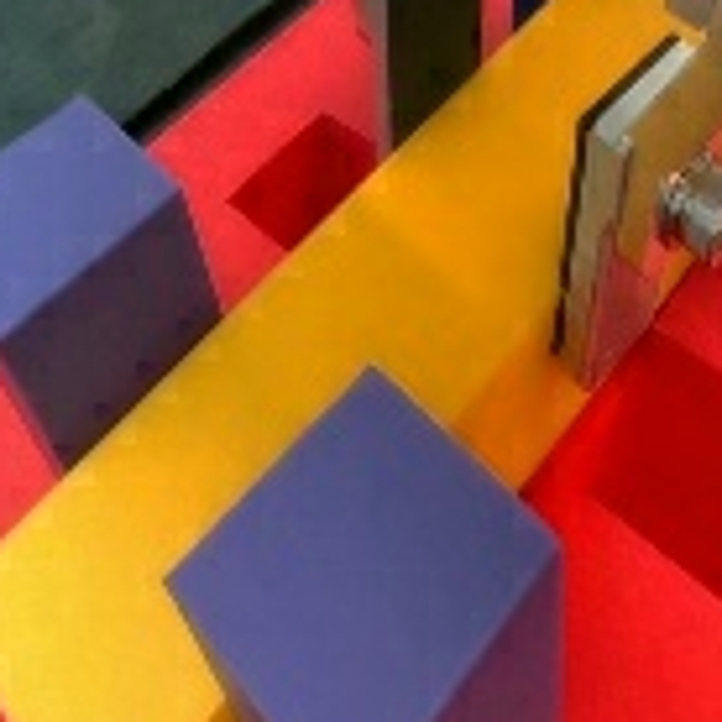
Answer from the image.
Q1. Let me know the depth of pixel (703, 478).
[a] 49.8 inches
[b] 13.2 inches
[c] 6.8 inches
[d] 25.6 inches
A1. c

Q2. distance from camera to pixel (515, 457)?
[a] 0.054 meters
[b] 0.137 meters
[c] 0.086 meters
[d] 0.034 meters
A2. b

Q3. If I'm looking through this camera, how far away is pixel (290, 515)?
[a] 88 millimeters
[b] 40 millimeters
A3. a

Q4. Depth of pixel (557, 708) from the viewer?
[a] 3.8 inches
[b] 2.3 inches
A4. a

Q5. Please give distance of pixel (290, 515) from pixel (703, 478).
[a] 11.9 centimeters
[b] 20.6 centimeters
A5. a

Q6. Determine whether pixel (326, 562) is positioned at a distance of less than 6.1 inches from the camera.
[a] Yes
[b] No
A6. a

